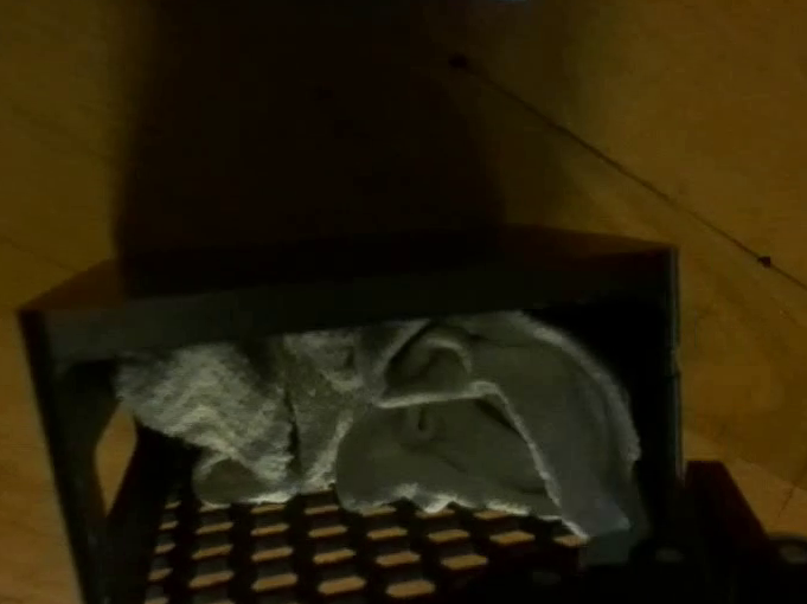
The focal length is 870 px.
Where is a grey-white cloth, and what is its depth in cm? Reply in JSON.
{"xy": [458, 410], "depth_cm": 24.0}
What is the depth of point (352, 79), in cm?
29.0
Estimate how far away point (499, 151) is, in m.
0.31
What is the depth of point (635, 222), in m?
0.33
